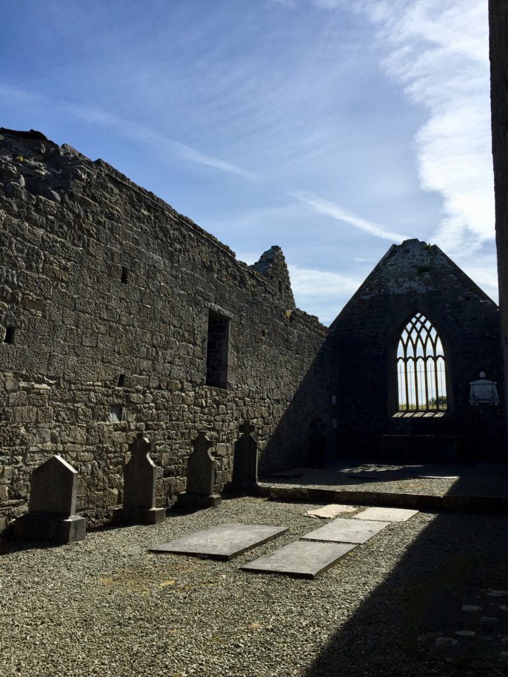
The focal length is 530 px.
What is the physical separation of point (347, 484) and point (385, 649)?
260 inches

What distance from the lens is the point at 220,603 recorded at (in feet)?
11.2

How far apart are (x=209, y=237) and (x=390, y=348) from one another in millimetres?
8513

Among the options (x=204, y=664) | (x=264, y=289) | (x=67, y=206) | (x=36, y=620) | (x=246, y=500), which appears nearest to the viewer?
(x=204, y=664)

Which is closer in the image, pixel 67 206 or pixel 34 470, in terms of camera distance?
pixel 34 470

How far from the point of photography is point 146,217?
299 inches

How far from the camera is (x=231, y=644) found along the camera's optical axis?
275cm

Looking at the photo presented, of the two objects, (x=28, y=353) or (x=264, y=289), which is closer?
(x=28, y=353)

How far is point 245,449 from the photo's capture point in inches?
352

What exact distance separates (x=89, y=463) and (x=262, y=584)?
3.08m

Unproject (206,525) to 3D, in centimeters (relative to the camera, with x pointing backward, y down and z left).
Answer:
(-619, 217, 55)

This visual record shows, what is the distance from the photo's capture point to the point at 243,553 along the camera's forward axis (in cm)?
482

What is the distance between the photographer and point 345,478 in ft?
33.7

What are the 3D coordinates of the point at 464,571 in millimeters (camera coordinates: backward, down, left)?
(-4176, 1823, -1642)

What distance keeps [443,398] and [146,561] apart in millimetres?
13364

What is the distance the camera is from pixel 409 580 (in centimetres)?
397

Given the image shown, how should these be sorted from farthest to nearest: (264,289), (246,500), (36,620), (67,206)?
(264,289) > (246,500) > (67,206) > (36,620)

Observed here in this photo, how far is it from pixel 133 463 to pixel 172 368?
1.83m

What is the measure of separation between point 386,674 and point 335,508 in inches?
191

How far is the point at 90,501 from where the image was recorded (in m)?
6.13

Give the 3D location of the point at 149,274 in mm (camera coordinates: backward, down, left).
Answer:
(-7574, -905, 1487)

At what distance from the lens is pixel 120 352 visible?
6.88 m

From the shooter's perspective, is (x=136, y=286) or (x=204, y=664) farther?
(x=136, y=286)
